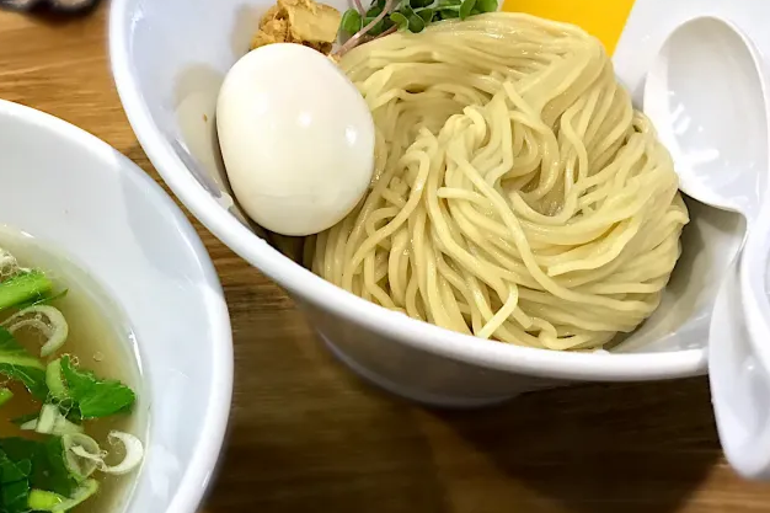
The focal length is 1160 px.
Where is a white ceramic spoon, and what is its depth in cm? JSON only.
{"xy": [747, 182], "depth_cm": 32.6}
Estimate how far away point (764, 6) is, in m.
0.346
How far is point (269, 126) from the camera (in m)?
0.307
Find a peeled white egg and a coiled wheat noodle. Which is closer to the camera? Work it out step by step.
Peeled white egg: pixel (293, 139), depth ≈ 30.5 cm
Coiled wheat noodle: pixel (508, 186), depth ≈ 34.8 cm
Comparison: 30.5 < 34.8
Closer to the camera: peeled white egg
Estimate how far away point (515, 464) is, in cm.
32.9
